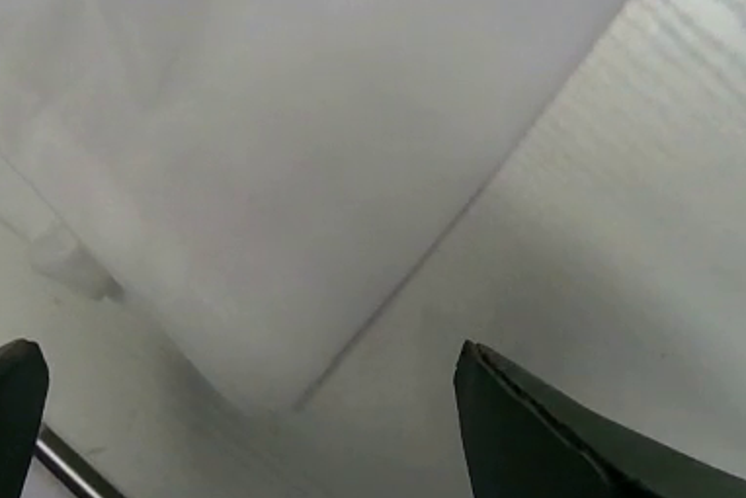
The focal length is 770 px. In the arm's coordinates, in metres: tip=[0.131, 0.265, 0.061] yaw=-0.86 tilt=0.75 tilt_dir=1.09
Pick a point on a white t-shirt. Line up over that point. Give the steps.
White t-shirt: at (245, 188)
Where the gripper would land: (319, 307)
Gap right in the image ≈ -0.020 m
Gap up in the image ≈ 0.029 m
Image right, in the arm's axes = (cos(yaw), sin(yaw)) = (cos(-0.86), sin(-0.86)) = (0.652, -0.758)
Image up, in the arm's axes = (-sin(yaw), cos(yaw)) = (0.758, 0.652)
Move = gap right × image right + gap up × image up = -0.020 × (0.652, -0.758) + 0.029 × (0.758, 0.652) = (0.009, 0.034) m
Goal = tip + move = (0.131, 0.265) + (0.009, 0.034) = (0.140, 0.299) m
Distance to move = √(0.009² + 0.034²) = 0.035 m
Lined up to begin with (within 0.02 m)? 0.035 ≥ 0.02, so no
